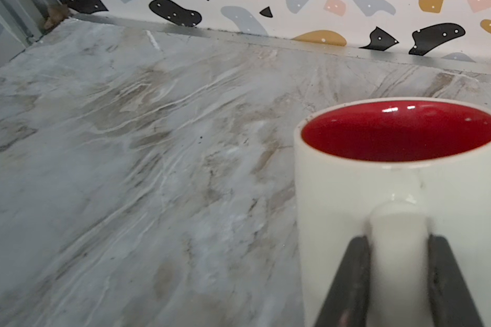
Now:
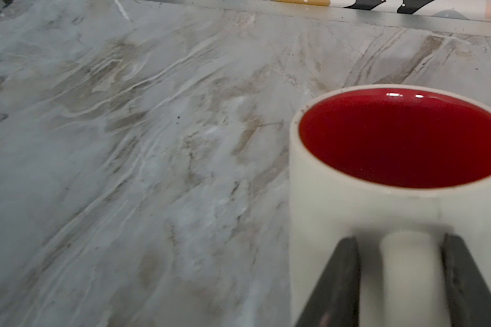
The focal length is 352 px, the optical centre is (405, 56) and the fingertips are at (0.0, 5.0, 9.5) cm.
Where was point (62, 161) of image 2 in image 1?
[86, 174]
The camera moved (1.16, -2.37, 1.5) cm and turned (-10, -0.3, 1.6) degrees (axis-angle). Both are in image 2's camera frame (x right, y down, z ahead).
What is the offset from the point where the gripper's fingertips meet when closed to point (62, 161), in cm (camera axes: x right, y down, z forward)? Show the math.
Same point in image 1: (86, 174)
Lens distortion: small
With the camera's turn undone = (86, 174) rotated by (10, 0.3, -1.6) degrees = (105, 117)
Shift in y = 117 − 161 = -44 px
Pixels from centre = 117 − 56 = 61 px
Depth = (focal length × move down − pixels from centre × move ahead) ÷ shift = (352 × (-2.37) − 61 × 1.5) ÷ (-44) = (-834.24 − 91.5) ÷ (-44) = -925.74 ÷ (-44) = 21.0 cm
Right of the camera ≈ -20.5 cm
Down from the camera ≈ 5.9 cm
From the fingertips = (right, down, depth) − fingertips = (-20.5, 5.9, 21.0) − (0.0, 5.0, 9.5) = (-20.5, 0.9, 11.5) cm
If I closed now, would that point be between the fingertips? no
